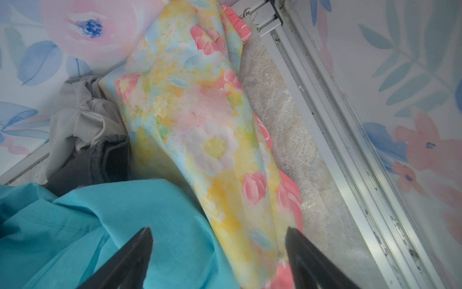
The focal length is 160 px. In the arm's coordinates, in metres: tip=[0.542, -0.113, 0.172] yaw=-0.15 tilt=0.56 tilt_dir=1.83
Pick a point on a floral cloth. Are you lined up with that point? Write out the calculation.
Floral cloth: at (200, 125)
Spot straight below the gripper: (230, 209)
Offset right in the picture ≈ -0.031 m
Offset up in the picture ≈ 0.071 m
Picture right, in the arm's axes = (cos(yaw), sin(yaw)) = (cos(-0.15), sin(-0.15)) = (0.989, -0.149)
Picture up, in the arm's axes = (-sin(yaw), cos(yaw)) = (0.149, 0.989)
Move = offset right × picture right + offset up × picture up = -0.031 × (0.989, -0.149) + 0.071 × (0.149, 0.989) = (-0.020, 0.075) m
Goal = tip + move = (0.542, -0.113) + (-0.020, 0.075) = (0.522, -0.038) m
Length of the move = √((-0.020)² + 0.075²) = 0.078 m
Lined up (within 0.02 m)? 0.078 ≥ 0.02, so no
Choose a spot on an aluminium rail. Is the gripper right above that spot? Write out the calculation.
Aluminium rail: at (325, 125)
Spot straight below the gripper: (230, 209)
Offset right in the picture ≈ 0.120 m
Offset up in the picture ≈ 0.082 m
Picture right, in the arm's axes = (cos(yaw), sin(yaw)) = (cos(-0.15), sin(-0.15)) = (0.989, -0.149)
Picture up, in the arm's axes = (-sin(yaw), cos(yaw)) = (0.149, 0.989)
Move = offset right × picture right + offset up × picture up = 0.120 × (0.989, -0.149) + 0.082 × (0.149, 0.989) = (0.131, 0.063) m
Goal = tip + move = (0.542, -0.113) + (0.131, 0.063) = (0.673, -0.050) m
Length of the move = √(0.131² + 0.063²) = 0.145 m
Lined up (within 0.02 m)? 0.145 ≥ 0.02, so no
